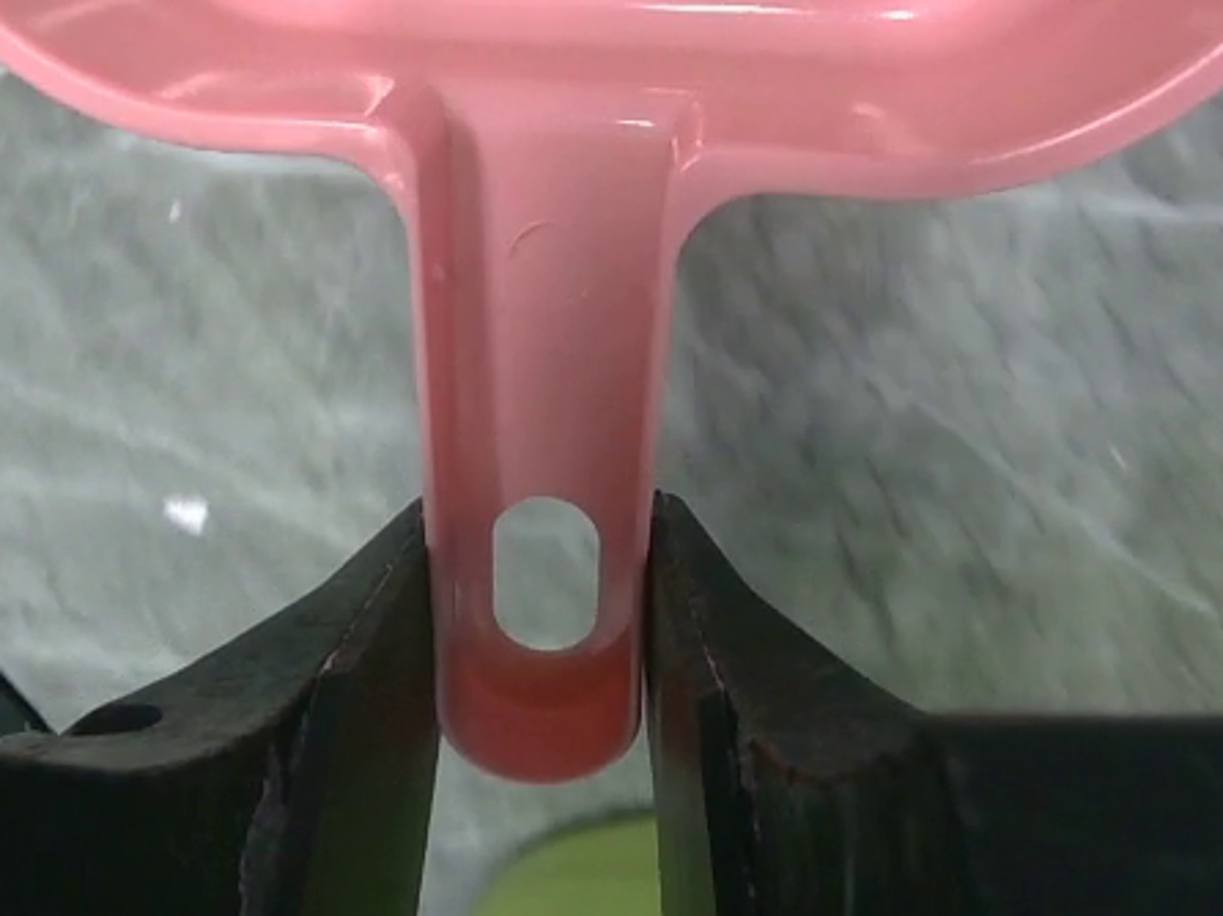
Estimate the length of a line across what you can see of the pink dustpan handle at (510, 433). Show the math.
True size ≈ 2.5 cm
Opposite edges: (426, 426), (650, 445)
Size in the image = √((650 − 426)² + (445 − 426)²) = 225 px
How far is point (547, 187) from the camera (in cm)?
10.7
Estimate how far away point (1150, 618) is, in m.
0.216
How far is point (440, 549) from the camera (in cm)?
12.3
